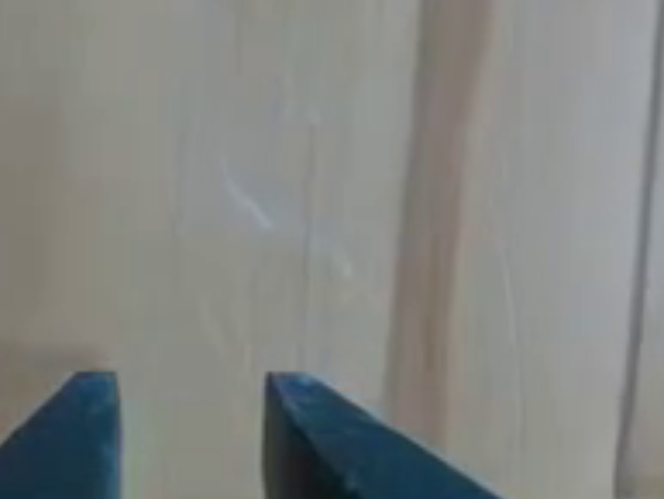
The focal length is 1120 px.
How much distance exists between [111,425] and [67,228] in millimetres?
62

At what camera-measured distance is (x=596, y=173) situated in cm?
18.9

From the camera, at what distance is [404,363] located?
0.573ft

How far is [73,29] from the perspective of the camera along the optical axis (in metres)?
0.15

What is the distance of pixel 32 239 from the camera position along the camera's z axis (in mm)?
147

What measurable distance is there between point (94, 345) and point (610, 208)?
0.09 meters

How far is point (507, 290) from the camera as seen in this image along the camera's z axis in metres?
0.18

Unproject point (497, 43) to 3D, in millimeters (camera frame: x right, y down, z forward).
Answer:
(24, -32, 180)

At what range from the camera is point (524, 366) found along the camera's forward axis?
185mm

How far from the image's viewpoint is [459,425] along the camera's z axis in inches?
7.06

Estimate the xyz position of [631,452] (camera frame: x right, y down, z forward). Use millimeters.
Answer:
(47, 33, 195)

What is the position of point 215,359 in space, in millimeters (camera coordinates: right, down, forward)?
(-17, 16, 160)

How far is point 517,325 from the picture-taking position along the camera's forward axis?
18.4 cm

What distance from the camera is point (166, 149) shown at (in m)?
0.16

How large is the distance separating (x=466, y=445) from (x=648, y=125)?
60 millimetres
